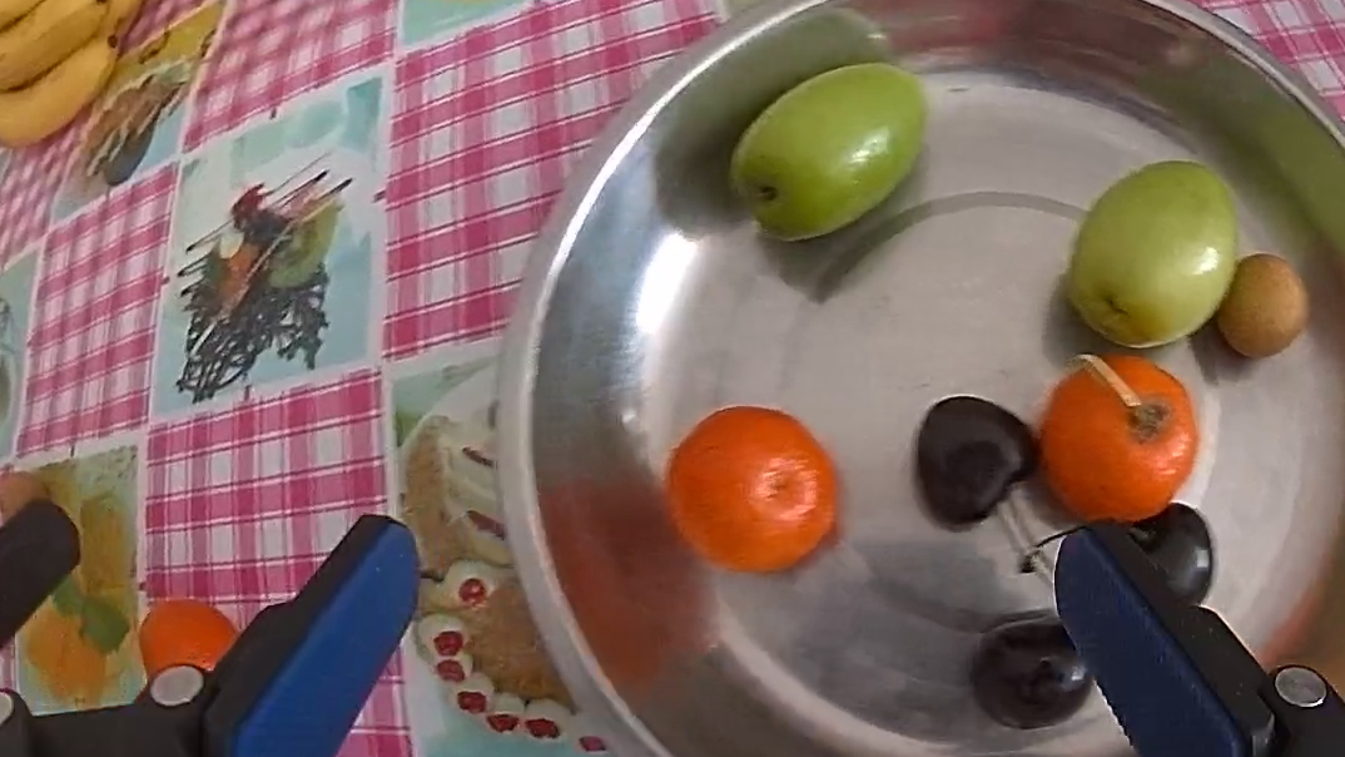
Input: If a divider is placed between the green fruit near 830,151 and the small brown fruit near 1262,313, on which side of it in the image does the green fruit near 830,151 end up, left or right?
Output: Left
Input: If you reflected this image in a mirror held along its side edge, would the reflection show the small brown fruit near 1262,313 to the left or right of the green fruit near 830,151?
Output: Left
Input: Which side, right or left, should the arm veer to deliberately nudge the dark cherry near 977,450?
Output: Right
Input: Compared with the green fruit near 830,151, does the small brown fruit near 1262,313 have more room between it and the photo's top edge?
Output: Yes
